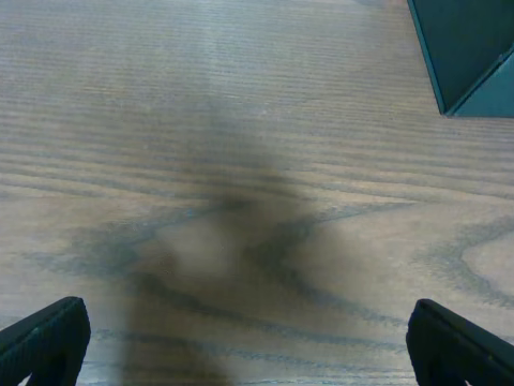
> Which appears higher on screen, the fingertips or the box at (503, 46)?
the box at (503, 46)
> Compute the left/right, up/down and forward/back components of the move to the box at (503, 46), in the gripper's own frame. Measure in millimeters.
right: 147, up: 61 and forward: 143
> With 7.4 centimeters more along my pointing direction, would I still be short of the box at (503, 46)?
yes
